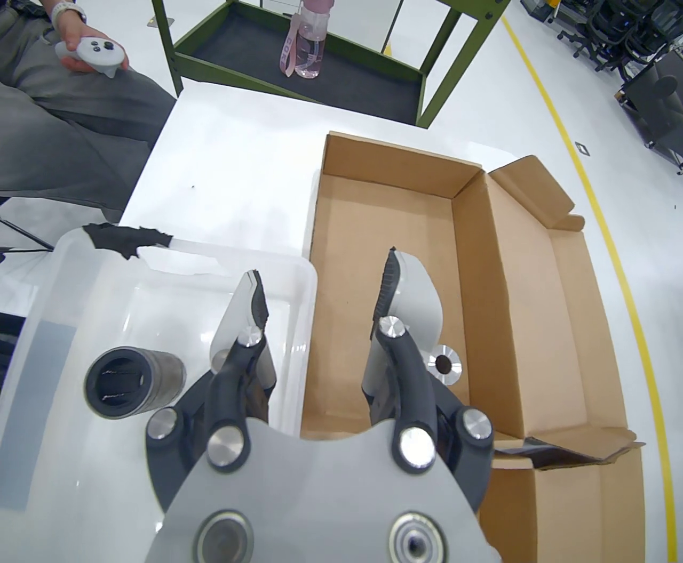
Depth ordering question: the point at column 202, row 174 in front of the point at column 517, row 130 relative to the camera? yes
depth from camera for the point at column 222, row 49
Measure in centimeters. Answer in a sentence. Measured from the camera, the point at column 222, row 49 is 69.0 centimeters away.
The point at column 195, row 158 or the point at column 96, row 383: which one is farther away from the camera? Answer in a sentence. When the point at column 195, row 158 and the point at column 96, row 383 are compared by camera distance, the farther is the point at column 195, row 158.
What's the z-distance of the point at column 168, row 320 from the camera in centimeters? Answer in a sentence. From the lens, the point at column 168, row 320 is about 26.5 centimeters away.
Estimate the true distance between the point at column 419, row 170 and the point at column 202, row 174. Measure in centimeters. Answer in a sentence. The distance of the point at column 419, row 170 from the point at column 202, row 174 is about 29.2 centimeters.
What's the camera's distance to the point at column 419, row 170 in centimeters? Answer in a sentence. From where the picture was taken, the point at column 419, row 170 is about 34.4 centimeters away.
